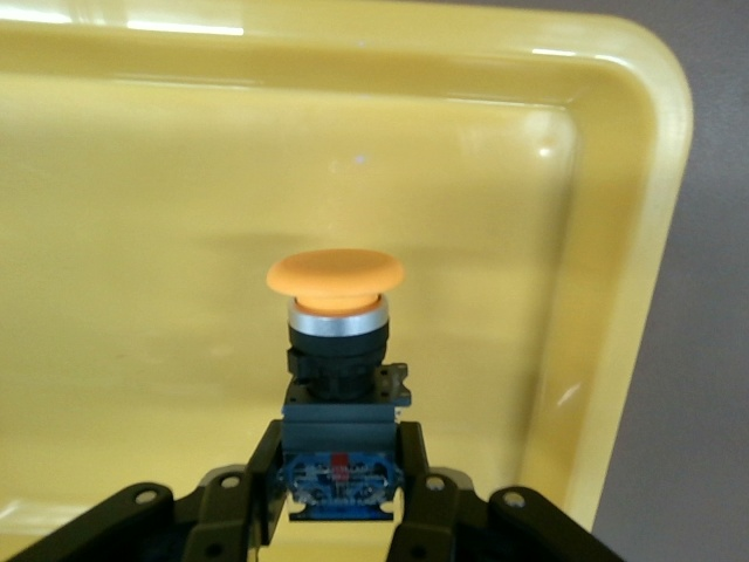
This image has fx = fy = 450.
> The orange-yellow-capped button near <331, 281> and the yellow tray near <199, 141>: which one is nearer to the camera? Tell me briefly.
The orange-yellow-capped button is closer.
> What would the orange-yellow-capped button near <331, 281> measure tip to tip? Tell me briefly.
around 3.9 centimetres
